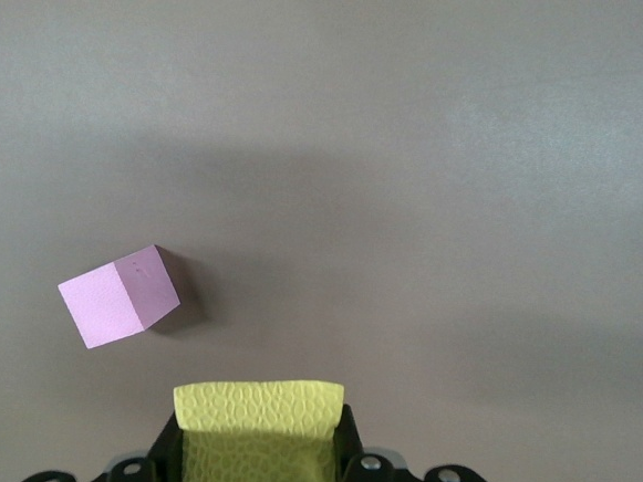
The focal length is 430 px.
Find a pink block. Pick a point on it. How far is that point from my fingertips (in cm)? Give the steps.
Where the fingertips would meet: at (263, 422), depth ≈ 16.4 cm
Pink block: at (117, 299), depth ≈ 33.6 cm
Ahead = object depth − fingertip depth = 33.6 − 16.4 = 17.2 cm
Right of the fingertips ≈ -12.6 cm
Down from the fingertips ≈ -3.5 cm
Total distance = √(ahead² + right² + down²) = √(17.2² + (-12.6)² + (-3.5)²) = 21.6 cm
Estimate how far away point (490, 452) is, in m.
0.37
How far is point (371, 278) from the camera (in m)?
0.35
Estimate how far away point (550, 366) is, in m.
0.34
